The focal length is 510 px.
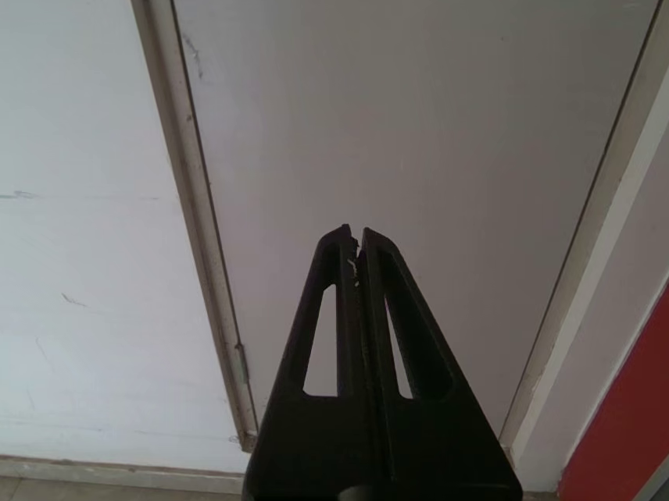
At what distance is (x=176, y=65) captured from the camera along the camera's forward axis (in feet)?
1.920

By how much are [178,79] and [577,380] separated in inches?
29.33

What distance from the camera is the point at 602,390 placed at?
834 millimetres

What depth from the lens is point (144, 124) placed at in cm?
59.6

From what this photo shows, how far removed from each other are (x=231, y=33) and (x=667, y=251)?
59.7 cm

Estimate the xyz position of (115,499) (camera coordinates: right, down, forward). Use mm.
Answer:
(-505, 576, 1127)

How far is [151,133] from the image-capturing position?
1.978 feet

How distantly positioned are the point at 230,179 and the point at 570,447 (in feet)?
2.568

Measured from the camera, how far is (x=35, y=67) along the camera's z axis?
1.823 ft

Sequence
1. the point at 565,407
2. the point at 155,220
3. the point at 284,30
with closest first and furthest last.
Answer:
1. the point at 284,30
2. the point at 155,220
3. the point at 565,407

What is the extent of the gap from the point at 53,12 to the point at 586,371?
869 millimetres

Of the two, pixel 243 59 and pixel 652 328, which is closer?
pixel 243 59

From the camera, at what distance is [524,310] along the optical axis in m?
0.793

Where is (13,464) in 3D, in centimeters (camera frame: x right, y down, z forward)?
(-74.8, 50.0, 112.9)

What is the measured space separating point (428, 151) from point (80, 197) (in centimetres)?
45.7

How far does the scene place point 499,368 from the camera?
0.884m

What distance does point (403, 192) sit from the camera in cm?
67.6

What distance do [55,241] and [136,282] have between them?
0.413 ft

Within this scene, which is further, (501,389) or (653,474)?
(501,389)

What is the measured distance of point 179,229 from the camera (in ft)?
2.264

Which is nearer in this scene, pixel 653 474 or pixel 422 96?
pixel 422 96

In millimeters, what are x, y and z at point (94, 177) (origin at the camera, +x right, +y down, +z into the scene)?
(-309, -94, 641)

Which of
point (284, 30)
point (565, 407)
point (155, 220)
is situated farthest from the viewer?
point (565, 407)
